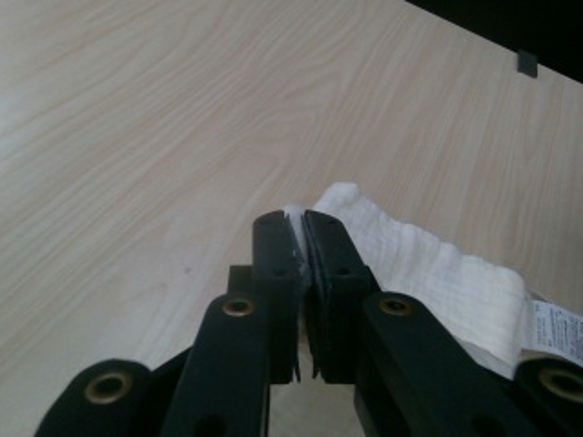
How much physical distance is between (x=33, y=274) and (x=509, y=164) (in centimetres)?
34.2

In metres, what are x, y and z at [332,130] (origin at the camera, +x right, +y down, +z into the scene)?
(0.030, -0.066, 0.302)

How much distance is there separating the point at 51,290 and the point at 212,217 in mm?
91

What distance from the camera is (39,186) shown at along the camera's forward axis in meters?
0.209

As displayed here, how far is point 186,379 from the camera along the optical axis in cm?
5.4

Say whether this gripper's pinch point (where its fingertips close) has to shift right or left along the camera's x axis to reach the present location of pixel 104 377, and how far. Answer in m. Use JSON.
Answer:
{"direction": "left", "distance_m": 0.027}

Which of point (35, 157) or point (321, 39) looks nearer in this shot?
point (35, 157)

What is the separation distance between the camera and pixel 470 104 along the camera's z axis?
369 mm

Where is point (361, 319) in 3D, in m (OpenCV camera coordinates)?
(0.012, 0.018, 0.072)

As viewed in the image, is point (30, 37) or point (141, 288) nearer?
point (141, 288)

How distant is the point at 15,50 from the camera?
26.2cm

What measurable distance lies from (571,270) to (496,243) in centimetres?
5.3

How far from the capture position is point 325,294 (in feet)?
0.259

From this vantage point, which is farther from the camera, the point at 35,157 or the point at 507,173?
the point at 507,173

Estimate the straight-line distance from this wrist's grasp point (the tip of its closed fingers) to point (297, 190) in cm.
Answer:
14.6

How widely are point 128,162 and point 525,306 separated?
235 mm

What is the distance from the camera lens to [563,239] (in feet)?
0.973

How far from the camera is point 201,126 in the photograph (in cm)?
26.8

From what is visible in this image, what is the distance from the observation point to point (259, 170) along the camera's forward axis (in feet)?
0.851

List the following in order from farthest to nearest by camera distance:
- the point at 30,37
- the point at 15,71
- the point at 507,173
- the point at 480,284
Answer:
the point at 507,173, the point at 30,37, the point at 15,71, the point at 480,284

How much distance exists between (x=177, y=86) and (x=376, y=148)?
15.4 cm

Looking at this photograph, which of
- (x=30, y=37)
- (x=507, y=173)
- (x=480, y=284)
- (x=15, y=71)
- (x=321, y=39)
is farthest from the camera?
(x=321, y=39)

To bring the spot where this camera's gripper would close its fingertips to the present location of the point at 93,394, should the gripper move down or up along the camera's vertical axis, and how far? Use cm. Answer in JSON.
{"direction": "down", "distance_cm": 1.7}

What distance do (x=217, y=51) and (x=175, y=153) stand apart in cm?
12.1

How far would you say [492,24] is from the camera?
1.676 ft

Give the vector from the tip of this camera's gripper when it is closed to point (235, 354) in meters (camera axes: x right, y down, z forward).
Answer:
(-0.008, 0.013, -0.055)

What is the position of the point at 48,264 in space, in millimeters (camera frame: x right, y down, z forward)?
(-121, 23, 186)
